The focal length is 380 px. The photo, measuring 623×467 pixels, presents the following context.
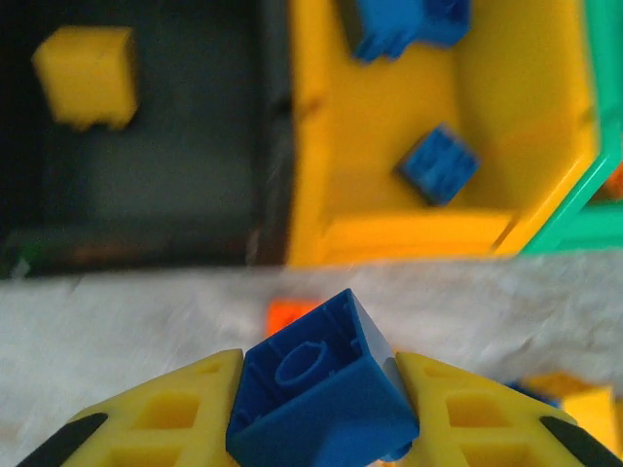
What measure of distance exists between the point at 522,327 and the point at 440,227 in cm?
10.8

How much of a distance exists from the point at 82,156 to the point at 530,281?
0.259m

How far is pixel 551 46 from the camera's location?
0.160 m

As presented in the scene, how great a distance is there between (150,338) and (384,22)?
19.3 cm

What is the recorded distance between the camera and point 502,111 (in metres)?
0.190

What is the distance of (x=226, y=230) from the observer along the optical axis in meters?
0.154

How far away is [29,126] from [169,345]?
0.118 meters

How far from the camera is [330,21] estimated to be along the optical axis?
8.24 inches

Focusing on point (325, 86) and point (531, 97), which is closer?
point (325, 86)

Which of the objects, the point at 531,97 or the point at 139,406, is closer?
the point at 139,406

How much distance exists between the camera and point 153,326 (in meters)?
0.188

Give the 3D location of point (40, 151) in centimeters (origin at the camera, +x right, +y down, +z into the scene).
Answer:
(-12.7, -3.8, 17.4)

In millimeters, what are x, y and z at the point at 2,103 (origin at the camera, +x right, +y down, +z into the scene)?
(-124, -52, 150)

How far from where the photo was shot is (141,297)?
0.616 feet

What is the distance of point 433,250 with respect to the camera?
0.604ft

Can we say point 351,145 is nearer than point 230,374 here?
No

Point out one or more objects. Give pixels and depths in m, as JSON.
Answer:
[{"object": "blue lego", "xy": [317, 389], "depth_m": 0.057}, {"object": "black bin", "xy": [185, 185], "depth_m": 0.192}]

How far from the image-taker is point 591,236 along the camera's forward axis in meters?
0.199
